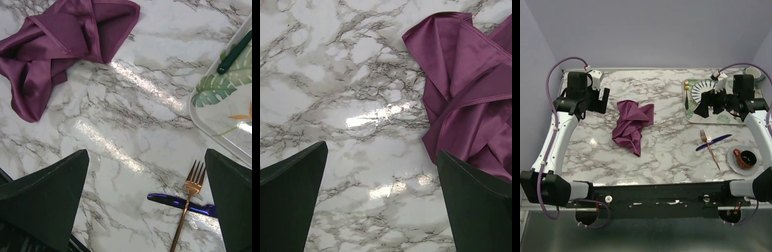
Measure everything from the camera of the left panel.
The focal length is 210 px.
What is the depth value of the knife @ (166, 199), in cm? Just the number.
35
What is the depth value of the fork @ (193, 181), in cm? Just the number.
34
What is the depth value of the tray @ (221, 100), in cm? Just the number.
34
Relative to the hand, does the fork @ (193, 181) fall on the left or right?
right
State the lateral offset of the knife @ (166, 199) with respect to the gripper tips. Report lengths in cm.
right: 3
